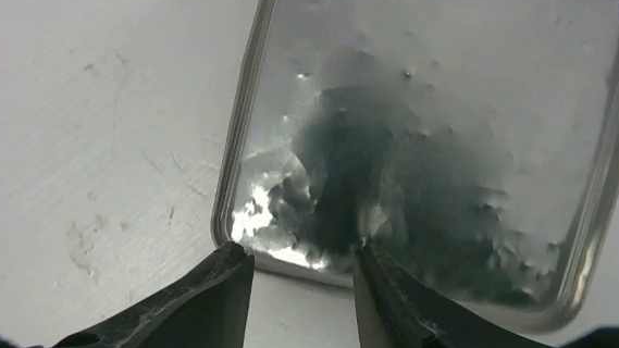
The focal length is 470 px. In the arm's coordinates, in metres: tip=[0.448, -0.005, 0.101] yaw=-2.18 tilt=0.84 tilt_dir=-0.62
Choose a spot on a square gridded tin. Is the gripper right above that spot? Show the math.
Square gridded tin: at (449, 52)
Spot straight below the gripper: (301, 224)
Offset right in the image ≈ 0.074 m
Offset up in the image ≈ 0.087 m
Image right, in the arm's axes = (cos(yaw), sin(yaw)) = (cos(-2.18), sin(-2.18)) = (-0.572, -0.820)
Image up, in the arm's axes = (-sin(yaw), cos(yaw)) = (0.820, -0.572)
Move = offset right × image right + offset up × image up = 0.074 × (-0.572, -0.820) + 0.087 × (0.820, -0.572) = (0.029, -0.110) m
Target = tip + move = (0.448, -0.005) + (0.029, -0.110) = (0.477, -0.115) m
Length of the move = √(0.029² + (-0.110)²) = 0.114 m
Lined up (within 0.02 m)? 0.114 ≥ 0.02, so no
